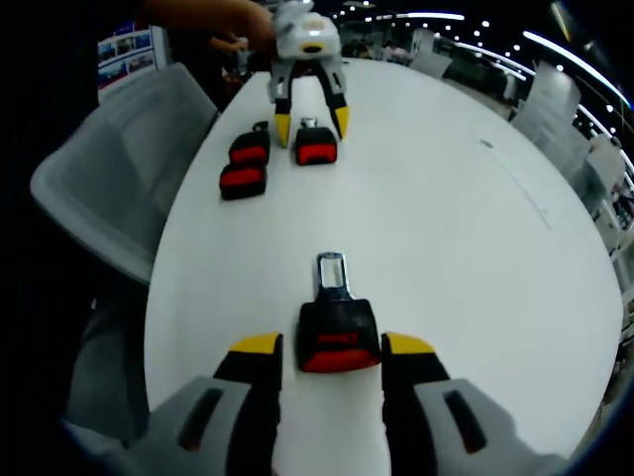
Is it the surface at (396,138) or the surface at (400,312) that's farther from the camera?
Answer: the surface at (396,138)
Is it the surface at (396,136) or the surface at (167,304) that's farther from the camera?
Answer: the surface at (396,136)
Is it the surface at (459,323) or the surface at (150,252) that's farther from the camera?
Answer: the surface at (150,252)
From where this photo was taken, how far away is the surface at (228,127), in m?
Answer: 0.333 meters
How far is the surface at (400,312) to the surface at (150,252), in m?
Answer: 0.261 meters
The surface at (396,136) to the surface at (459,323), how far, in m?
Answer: 0.299 meters
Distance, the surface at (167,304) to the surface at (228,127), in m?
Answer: 0.341 meters
